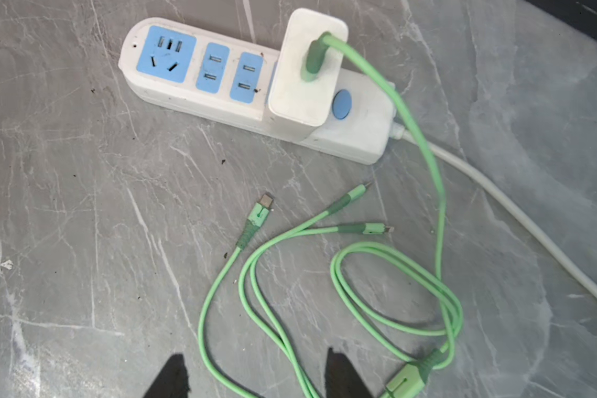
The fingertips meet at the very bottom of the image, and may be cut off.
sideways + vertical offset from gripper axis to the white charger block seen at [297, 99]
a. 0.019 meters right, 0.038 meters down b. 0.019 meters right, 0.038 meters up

b

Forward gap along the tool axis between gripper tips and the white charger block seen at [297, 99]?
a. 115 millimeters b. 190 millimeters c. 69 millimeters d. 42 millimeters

a

